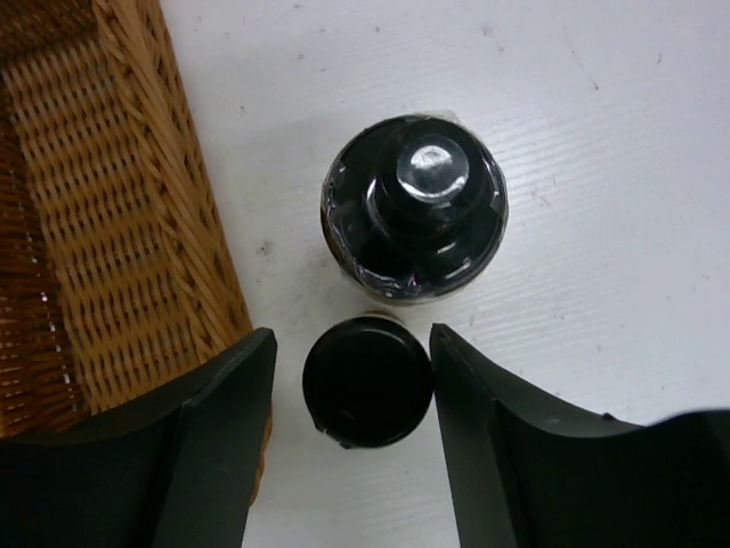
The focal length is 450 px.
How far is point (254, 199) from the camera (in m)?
0.248
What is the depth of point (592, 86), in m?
0.244
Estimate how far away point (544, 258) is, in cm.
24.0
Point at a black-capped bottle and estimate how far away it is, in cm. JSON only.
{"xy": [414, 191], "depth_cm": 10.3}
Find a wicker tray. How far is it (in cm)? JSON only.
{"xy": [120, 293], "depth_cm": 24.1}
